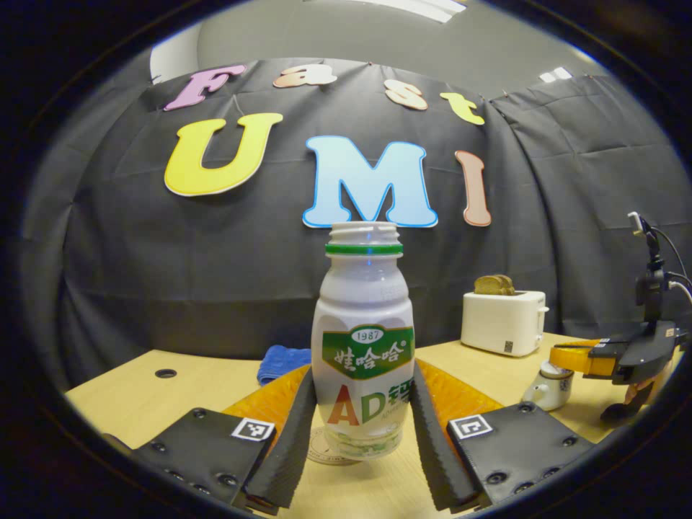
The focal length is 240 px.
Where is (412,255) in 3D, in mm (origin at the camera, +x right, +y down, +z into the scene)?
(183, -13, 615)

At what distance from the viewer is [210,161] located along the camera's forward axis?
517mm

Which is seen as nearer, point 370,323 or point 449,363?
point 370,323

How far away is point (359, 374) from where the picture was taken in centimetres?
9.8

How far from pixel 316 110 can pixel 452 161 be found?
524mm

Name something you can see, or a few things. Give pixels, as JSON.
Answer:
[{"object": "white water bottle", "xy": [365, 303]}, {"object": "round brown coaster", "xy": [328, 455]}, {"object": "white teapot", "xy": [544, 390]}]

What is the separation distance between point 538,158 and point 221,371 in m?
1.398

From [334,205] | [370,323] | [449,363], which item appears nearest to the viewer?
[370,323]

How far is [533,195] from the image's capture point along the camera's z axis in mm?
667

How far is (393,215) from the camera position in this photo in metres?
0.611

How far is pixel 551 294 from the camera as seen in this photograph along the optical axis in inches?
23.32

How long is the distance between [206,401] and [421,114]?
122.1 cm

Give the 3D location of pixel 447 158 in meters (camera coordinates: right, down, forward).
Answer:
(0.363, -0.418, 0.707)

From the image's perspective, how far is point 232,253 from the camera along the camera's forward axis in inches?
20.08

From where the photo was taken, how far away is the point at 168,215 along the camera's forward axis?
46.7 cm

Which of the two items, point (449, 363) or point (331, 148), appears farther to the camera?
point (331, 148)

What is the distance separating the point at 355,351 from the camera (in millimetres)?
98

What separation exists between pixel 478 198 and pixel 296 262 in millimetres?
654
